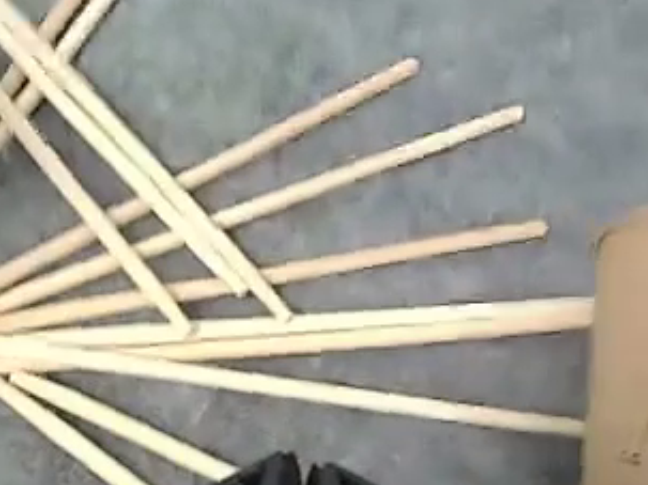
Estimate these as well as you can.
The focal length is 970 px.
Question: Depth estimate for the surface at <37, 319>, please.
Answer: The surface at <37, 319> sits about 0.28 m away.

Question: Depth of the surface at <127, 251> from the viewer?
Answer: Approximately 0.29 m.

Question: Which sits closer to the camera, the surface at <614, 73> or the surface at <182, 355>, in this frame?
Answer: Closer: the surface at <182, 355>

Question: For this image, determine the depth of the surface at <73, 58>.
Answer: The depth is 0.33 m.

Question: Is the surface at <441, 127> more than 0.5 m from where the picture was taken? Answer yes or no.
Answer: no

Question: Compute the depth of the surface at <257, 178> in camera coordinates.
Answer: It's 0.31 m away.

